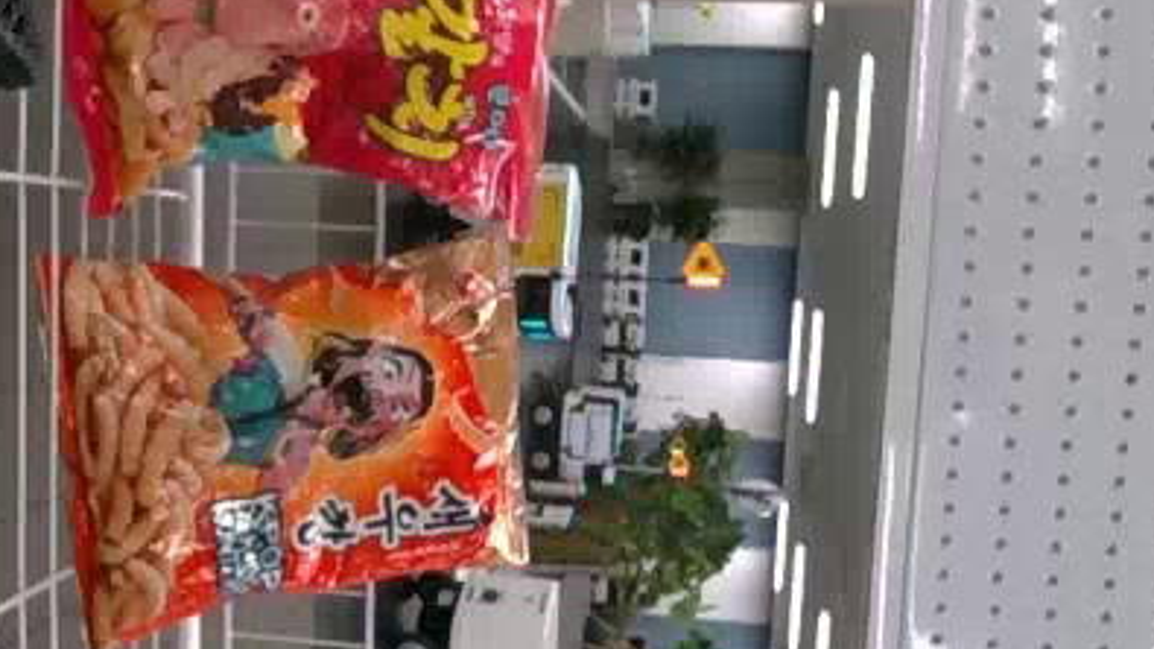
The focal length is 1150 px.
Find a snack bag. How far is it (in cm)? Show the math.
Location: (299, 434)
Endpoints: (64, 455), (516, 393)
Apparent size = √((516 − 64)² + (455 − 393)²) = 456 px
Real size ≈ 20.3 cm
Depth = focal length × real size / apparent size = 1150 × 20.3 / 456 = 51.2 cm
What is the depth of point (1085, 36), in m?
0.502
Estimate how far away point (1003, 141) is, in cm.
51.2
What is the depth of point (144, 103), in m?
0.447
